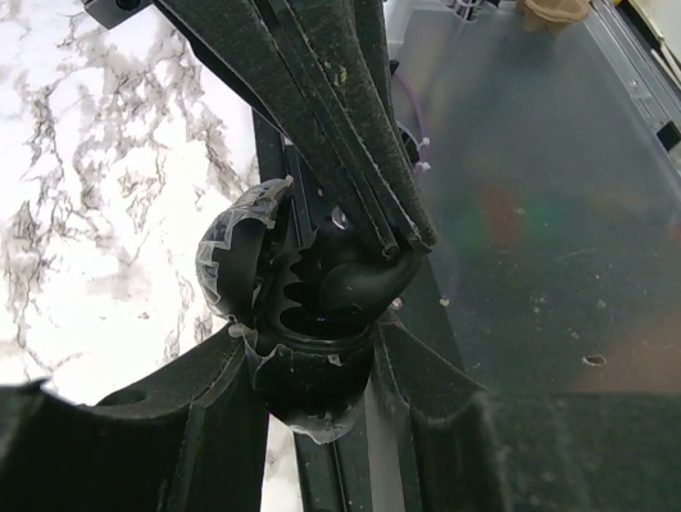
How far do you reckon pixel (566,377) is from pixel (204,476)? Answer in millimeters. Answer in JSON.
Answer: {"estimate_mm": 458}
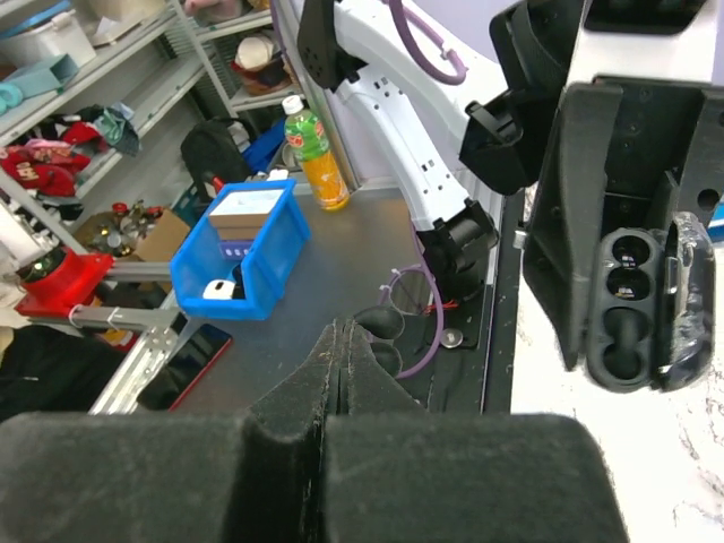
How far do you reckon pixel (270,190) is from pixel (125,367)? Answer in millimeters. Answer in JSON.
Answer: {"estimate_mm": 386}
